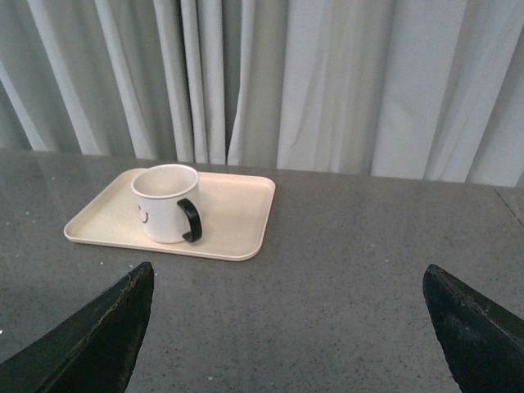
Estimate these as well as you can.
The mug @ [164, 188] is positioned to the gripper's left.
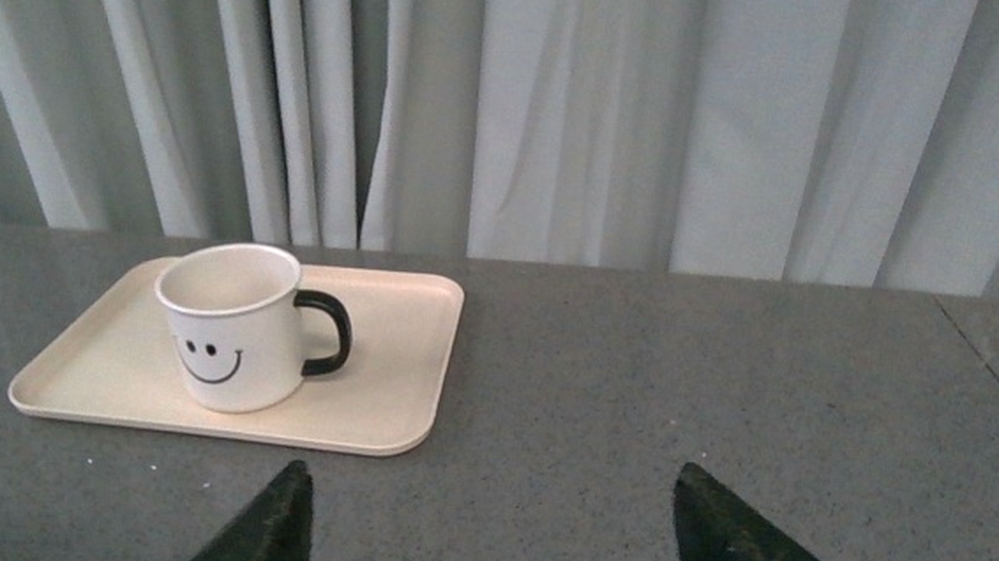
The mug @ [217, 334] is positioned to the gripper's left.
